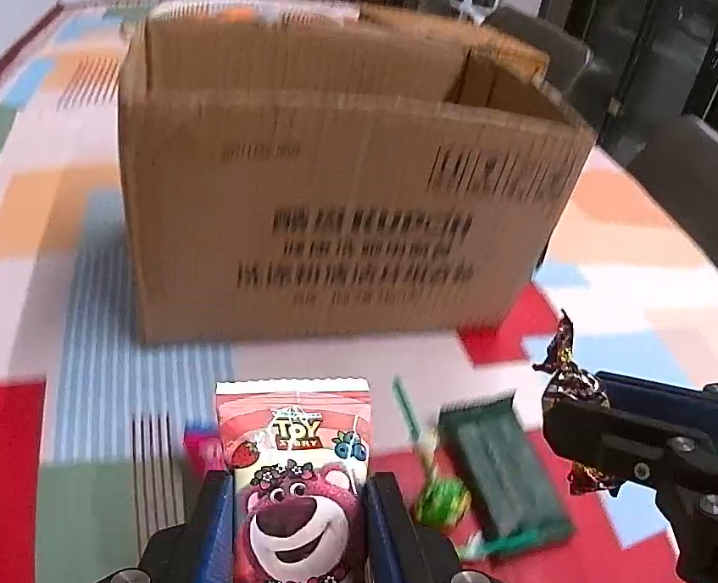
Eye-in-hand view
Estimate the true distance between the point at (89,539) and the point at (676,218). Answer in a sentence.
The segment joining the point at (89,539) and the point at (676,218) has a length of 80.2 centimeters.

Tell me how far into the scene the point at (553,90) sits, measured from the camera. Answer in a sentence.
The distance between the camera and the point at (553,90) comes out to 84.6 centimeters.

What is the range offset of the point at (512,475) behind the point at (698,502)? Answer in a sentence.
Compared with the point at (698,502), the point at (512,475) is farther from the lens by 16.1 centimeters.

